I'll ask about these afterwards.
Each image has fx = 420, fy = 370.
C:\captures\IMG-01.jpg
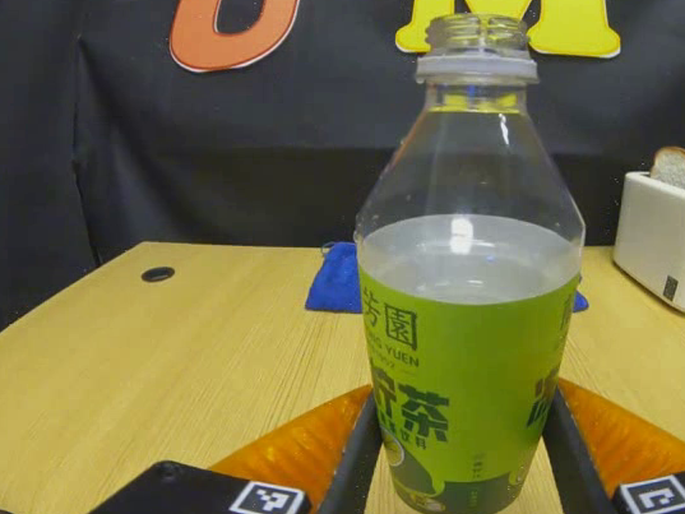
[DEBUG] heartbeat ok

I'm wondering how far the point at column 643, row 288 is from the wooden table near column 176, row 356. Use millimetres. approx. 542 millimeters
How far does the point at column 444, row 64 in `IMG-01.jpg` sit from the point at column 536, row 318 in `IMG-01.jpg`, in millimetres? approx. 69 millimeters
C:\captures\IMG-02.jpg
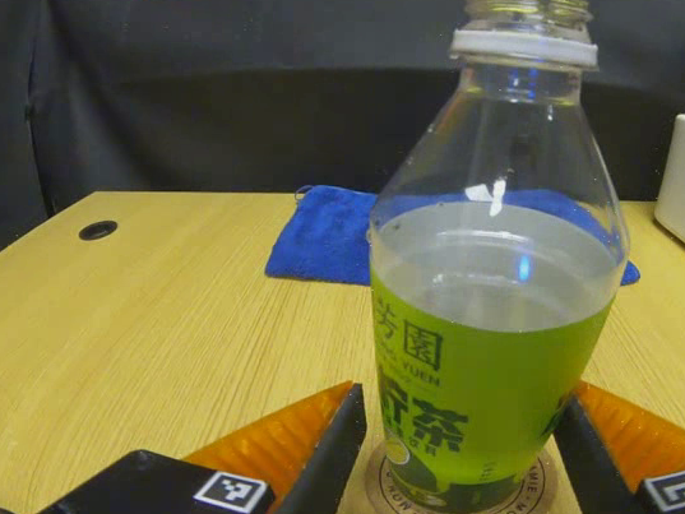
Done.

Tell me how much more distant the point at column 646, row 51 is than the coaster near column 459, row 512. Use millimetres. approx. 177 millimeters
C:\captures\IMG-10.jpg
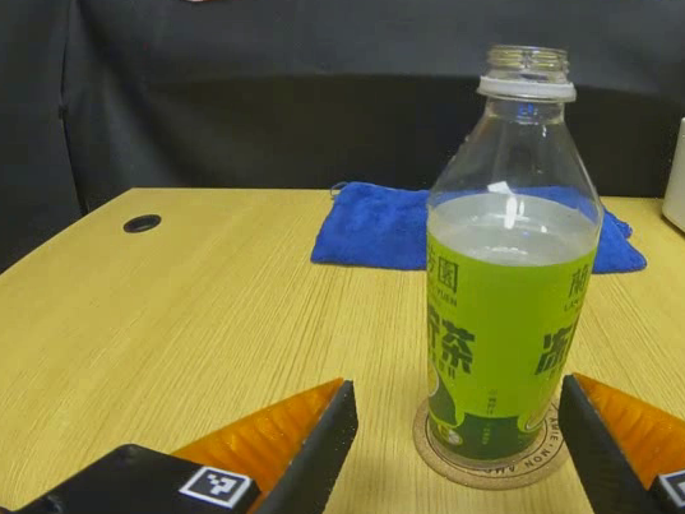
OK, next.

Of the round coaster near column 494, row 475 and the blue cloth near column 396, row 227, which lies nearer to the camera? the round coaster
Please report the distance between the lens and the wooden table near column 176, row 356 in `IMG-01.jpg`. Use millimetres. approx. 369 millimeters
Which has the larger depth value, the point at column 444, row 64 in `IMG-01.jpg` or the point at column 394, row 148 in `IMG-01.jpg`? the point at column 394, row 148 in `IMG-01.jpg`
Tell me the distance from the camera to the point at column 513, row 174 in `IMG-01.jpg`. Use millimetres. approx. 80 millimeters
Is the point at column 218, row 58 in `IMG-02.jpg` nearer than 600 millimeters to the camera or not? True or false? true
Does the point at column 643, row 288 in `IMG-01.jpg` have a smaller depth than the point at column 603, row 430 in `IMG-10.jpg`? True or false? false
